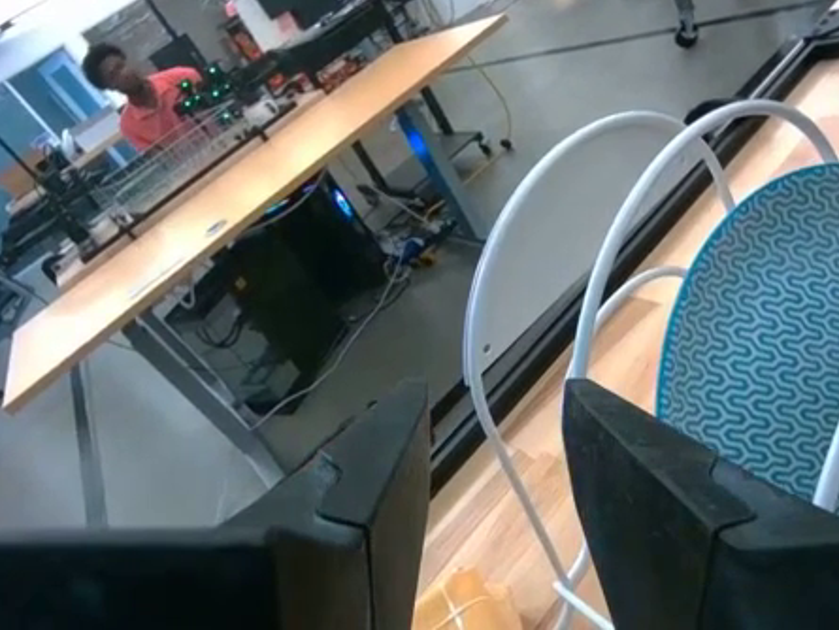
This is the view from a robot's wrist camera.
<question>How far should you strafe to line up with the teal plate at (815,329)?</question>
<answer>right by 4.6 inches</answer>
